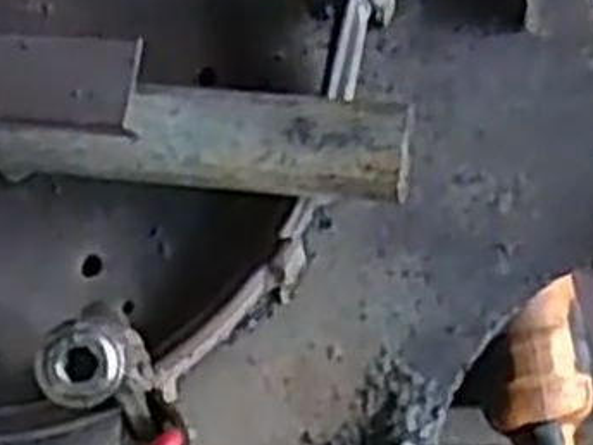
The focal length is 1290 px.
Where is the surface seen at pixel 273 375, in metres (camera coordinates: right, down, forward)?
(-0.007, 0.050, 0.430)

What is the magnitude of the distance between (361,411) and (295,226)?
6.4 cm

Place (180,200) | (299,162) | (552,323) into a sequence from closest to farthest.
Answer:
(299,162) < (180,200) < (552,323)

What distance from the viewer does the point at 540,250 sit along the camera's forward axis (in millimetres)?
430

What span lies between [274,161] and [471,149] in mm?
77

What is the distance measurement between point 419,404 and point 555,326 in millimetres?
280

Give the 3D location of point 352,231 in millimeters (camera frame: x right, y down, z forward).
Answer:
(19, 3, 441)

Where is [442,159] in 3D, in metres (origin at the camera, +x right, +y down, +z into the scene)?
(0.050, -0.022, 0.445)

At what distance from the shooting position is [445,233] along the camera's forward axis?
1.432 feet

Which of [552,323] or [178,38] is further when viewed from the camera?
[552,323]

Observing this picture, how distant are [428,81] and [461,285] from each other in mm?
75

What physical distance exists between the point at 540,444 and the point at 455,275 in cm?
27.9

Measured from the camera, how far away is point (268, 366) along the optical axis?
0.431 m

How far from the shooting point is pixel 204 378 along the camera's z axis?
0.433m

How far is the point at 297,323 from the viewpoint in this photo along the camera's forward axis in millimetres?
435

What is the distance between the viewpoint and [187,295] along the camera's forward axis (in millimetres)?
443

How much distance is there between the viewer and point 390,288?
0.434 metres

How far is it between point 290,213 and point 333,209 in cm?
1.8

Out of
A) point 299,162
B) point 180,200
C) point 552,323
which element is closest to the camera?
point 299,162

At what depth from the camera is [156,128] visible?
0.413 m

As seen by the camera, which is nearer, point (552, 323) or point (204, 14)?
point (204, 14)

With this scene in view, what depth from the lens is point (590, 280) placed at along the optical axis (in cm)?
75.2
